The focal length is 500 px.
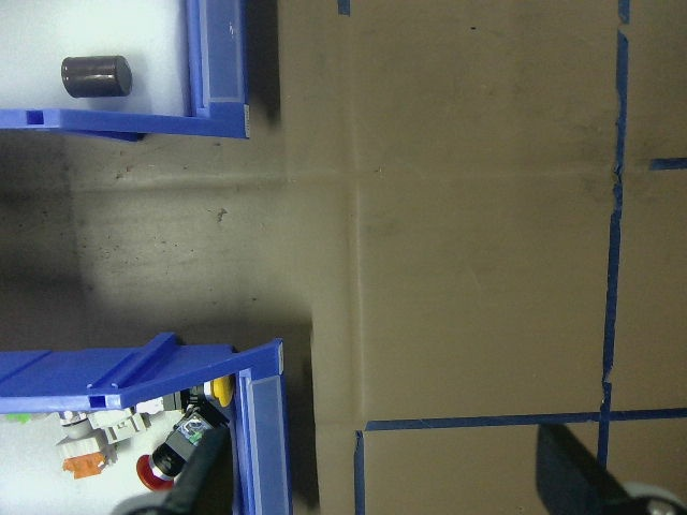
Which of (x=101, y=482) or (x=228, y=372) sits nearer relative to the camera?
(x=228, y=372)

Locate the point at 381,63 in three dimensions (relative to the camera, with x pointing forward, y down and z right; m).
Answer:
(0.421, -0.164, 0.029)

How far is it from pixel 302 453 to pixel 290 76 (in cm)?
34.8

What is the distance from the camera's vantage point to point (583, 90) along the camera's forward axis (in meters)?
0.426

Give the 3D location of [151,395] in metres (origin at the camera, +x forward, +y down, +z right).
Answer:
(0.341, 0.096, -0.135)

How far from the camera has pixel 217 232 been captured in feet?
1.455

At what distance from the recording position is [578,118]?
1.410 feet

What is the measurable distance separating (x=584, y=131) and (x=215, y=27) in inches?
12.65

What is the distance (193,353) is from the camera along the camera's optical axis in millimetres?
439

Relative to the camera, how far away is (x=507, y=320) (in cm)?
45.9

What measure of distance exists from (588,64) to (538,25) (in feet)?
0.181

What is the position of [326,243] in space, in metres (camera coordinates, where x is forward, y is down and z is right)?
(0.446, -0.012, -0.019)

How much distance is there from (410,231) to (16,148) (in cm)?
35.3

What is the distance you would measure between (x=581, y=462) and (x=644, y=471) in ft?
1.531

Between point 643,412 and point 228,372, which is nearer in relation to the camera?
point 228,372

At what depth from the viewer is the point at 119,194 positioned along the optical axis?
0.438 meters

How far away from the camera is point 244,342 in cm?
46.1

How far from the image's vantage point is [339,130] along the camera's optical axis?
43.0 cm

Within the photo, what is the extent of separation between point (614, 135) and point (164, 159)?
0.393 meters

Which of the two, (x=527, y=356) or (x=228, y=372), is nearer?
(x=228, y=372)

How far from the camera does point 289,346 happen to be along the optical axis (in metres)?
0.461
